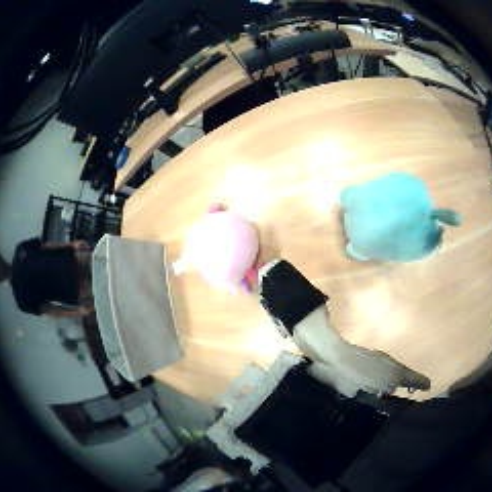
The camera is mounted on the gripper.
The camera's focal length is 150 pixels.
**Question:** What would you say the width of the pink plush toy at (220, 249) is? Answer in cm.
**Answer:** 10.8

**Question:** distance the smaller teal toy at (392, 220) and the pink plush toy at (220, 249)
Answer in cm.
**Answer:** 20.9

